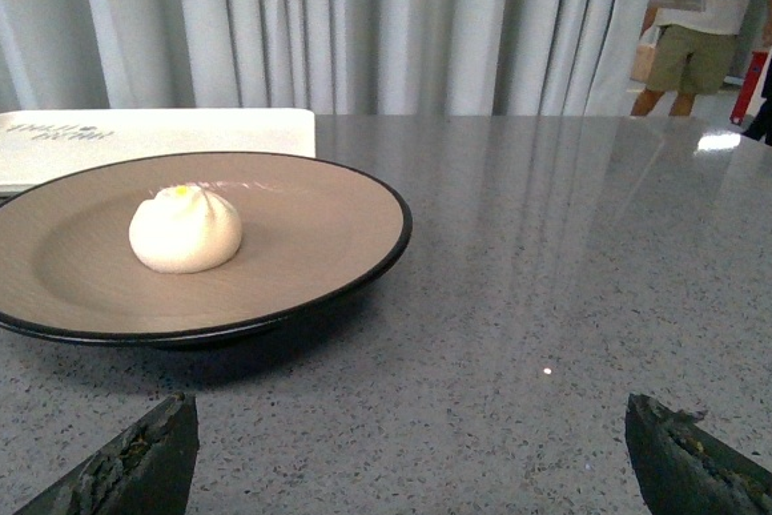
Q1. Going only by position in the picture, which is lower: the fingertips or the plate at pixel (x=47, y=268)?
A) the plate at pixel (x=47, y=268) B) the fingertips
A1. B) the fingertips

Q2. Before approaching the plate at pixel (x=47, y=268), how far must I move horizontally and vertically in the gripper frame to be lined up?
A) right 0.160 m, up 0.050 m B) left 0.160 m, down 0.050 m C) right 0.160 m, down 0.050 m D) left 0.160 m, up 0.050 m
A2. B) left 0.160 m, down 0.050 m

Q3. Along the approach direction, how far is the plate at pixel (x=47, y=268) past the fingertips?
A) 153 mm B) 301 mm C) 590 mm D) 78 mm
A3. A) 153 mm

